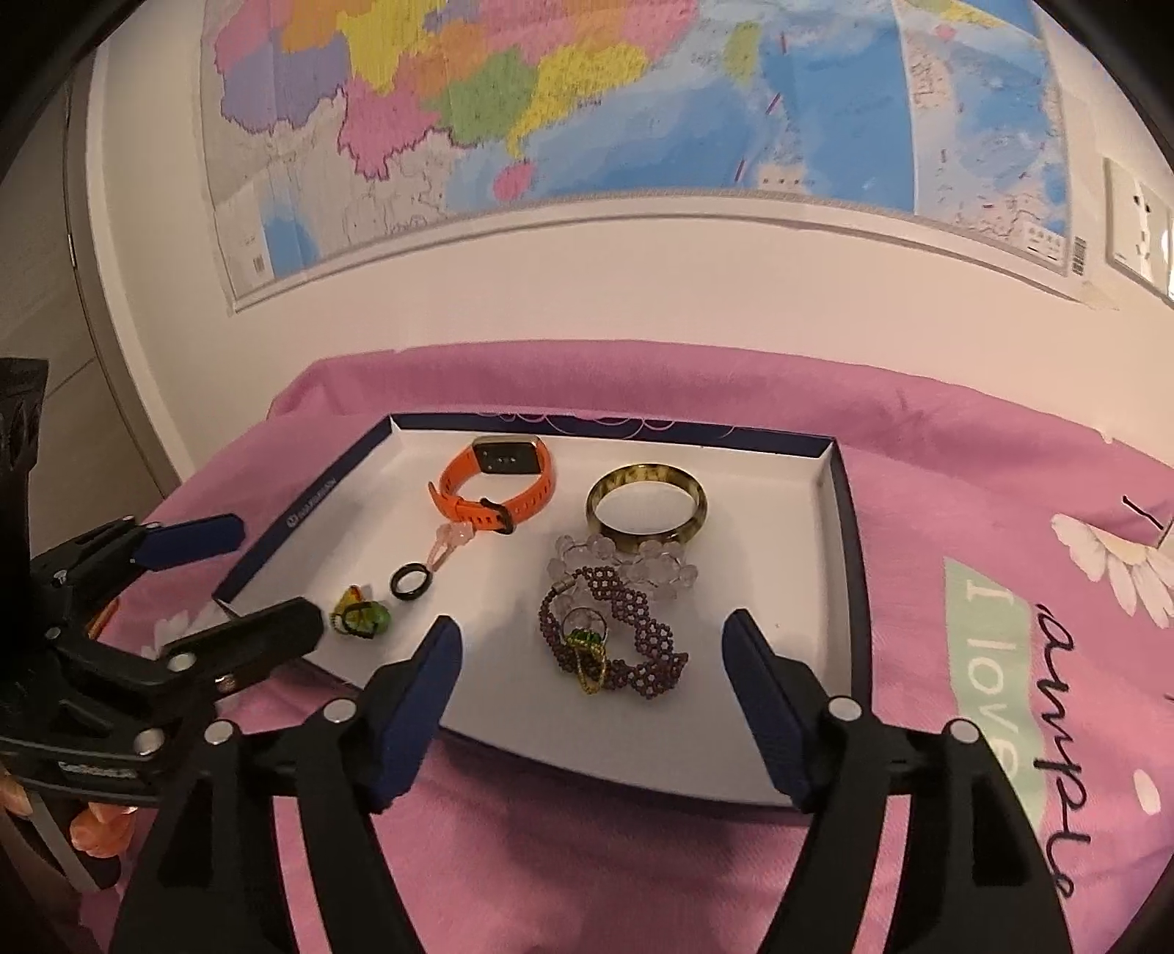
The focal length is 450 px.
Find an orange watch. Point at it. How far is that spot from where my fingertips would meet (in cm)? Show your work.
Where the fingertips would meet: pixel (593, 631), depth: about 12.9 cm
Orange watch: pixel (503, 452), depth: about 26.3 cm
Forward = object depth - fingertip depth = 26.3 - 12.9 = 13.4 cm
Right of the fingertips: about -5.2 cm
Down from the fingertips: about -6.9 cm
Straight-line distance = sqrt(forward^2 + right^2 + down^2) = sqrt(13.4^2 + (-5.2)^2 + (-6.9)^2) = 15.9 cm
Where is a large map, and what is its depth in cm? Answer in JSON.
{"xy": [328, 183], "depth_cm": 30.1}
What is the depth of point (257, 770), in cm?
5.5
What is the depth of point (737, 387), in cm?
29.1
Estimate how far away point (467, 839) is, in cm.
12.0
